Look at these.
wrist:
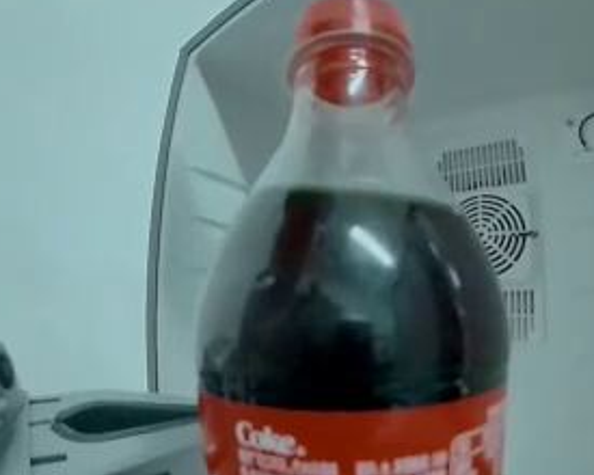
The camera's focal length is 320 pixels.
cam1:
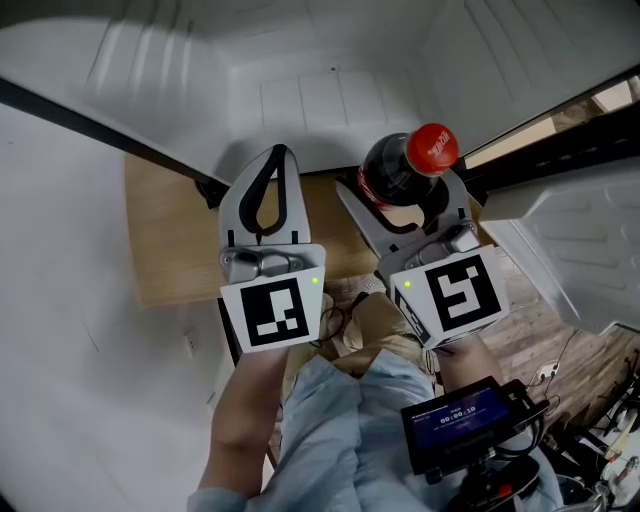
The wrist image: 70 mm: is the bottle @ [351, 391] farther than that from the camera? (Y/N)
N.
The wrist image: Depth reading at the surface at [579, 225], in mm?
219 mm.
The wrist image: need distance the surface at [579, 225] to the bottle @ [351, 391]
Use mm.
290 mm.
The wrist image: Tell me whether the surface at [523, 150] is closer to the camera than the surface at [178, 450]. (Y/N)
N.
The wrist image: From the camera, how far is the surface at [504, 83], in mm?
259 mm.
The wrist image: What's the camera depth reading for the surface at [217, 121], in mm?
295 mm.
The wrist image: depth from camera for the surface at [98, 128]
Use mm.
616 mm.
